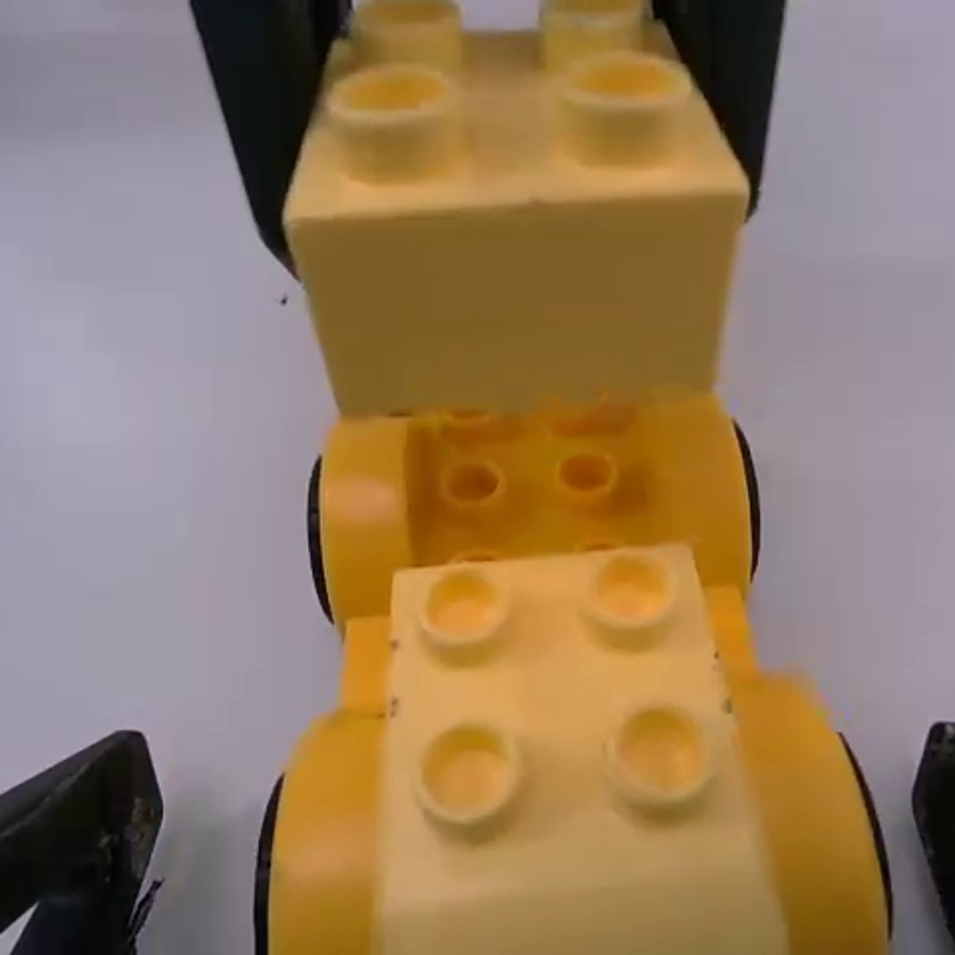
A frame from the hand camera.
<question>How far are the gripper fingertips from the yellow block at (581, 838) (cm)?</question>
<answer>3.0</answer>
